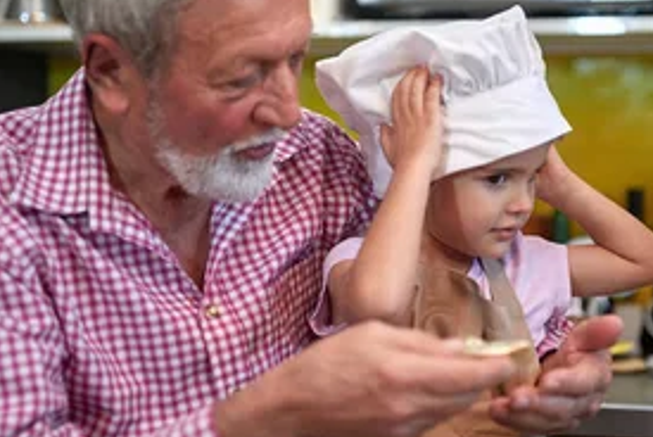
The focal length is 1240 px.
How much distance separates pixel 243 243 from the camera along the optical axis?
156 cm

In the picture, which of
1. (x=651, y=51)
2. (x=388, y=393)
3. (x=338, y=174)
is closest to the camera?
(x=388, y=393)

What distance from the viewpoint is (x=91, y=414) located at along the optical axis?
1432 millimetres

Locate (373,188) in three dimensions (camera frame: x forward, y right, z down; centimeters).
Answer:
(176, 7, -4)

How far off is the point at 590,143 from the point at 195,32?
205 centimetres

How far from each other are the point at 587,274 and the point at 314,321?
52 centimetres

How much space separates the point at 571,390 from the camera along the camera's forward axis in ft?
4.27

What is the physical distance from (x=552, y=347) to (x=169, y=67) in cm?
66

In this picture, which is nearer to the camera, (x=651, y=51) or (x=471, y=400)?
(x=471, y=400)

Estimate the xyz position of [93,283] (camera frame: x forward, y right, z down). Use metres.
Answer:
(1.45, -0.26, 0.07)

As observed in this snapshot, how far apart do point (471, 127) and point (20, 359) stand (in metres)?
0.67

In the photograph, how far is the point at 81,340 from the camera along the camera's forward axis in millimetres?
1402

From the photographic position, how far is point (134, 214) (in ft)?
4.84

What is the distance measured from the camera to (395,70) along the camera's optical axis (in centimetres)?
171

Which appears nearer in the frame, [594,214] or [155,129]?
[155,129]

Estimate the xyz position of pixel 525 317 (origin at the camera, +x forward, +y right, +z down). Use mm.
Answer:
(1740, 281, 139)

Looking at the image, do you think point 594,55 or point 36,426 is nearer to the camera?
point 36,426

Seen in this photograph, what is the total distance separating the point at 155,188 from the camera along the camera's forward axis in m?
1.54

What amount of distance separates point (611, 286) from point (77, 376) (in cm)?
88

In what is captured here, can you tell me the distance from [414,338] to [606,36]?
6.42ft

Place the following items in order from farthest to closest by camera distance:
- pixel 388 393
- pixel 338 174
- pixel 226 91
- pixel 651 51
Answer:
pixel 651 51 → pixel 338 174 → pixel 226 91 → pixel 388 393

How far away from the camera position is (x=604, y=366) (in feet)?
4.52

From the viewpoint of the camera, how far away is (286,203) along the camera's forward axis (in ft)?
5.37
